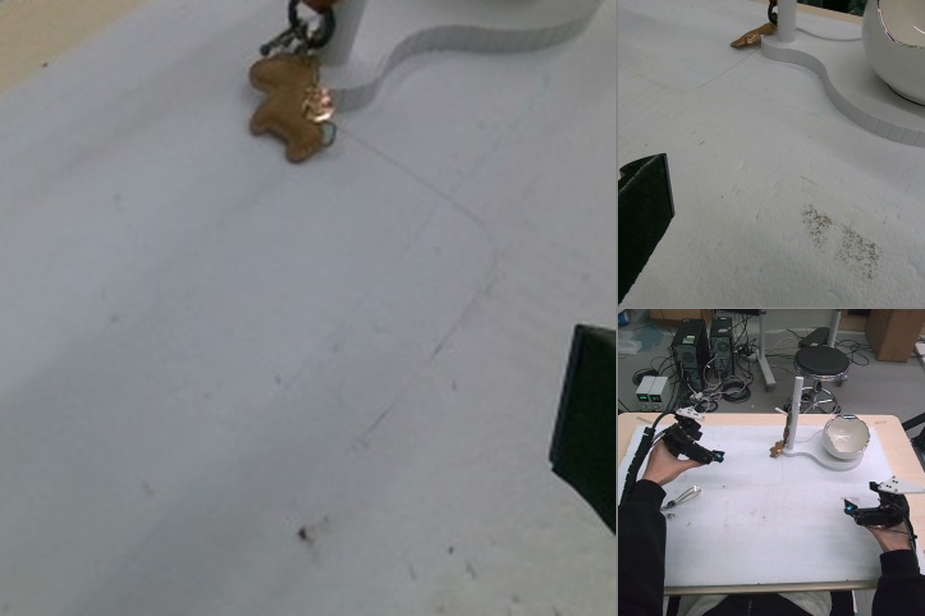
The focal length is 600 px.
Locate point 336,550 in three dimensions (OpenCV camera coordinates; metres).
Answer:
(0.010, 0.085, 0.214)

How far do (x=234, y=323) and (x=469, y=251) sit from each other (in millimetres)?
115

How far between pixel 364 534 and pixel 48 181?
0.202 metres

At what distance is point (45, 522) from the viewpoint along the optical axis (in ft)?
0.645

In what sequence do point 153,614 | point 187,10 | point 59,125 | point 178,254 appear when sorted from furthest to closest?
1. point 187,10
2. point 59,125
3. point 178,254
4. point 153,614

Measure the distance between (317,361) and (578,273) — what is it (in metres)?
0.131

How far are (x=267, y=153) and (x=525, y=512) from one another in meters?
0.189

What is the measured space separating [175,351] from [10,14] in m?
0.252

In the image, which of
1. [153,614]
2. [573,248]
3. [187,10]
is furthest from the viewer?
[187,10]

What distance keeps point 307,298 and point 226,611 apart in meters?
0.126

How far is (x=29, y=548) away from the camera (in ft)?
0.629

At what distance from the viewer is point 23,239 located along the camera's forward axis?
247mm

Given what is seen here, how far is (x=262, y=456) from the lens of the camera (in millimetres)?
224

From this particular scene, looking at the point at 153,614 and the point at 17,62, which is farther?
the point at 17,62

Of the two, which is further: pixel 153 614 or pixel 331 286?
pixel 331 286

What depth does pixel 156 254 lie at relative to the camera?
257 millimetres

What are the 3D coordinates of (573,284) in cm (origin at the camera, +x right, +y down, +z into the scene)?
(11.6, -1.0, 29.1)

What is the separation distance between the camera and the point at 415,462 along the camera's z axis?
0.235 m

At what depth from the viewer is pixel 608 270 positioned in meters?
0.299

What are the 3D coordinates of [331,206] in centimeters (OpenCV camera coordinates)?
(1.0, -4.7, 28.7)

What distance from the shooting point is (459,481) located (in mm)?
235

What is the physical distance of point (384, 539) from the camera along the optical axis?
219 mm

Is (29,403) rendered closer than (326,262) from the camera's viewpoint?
Yes
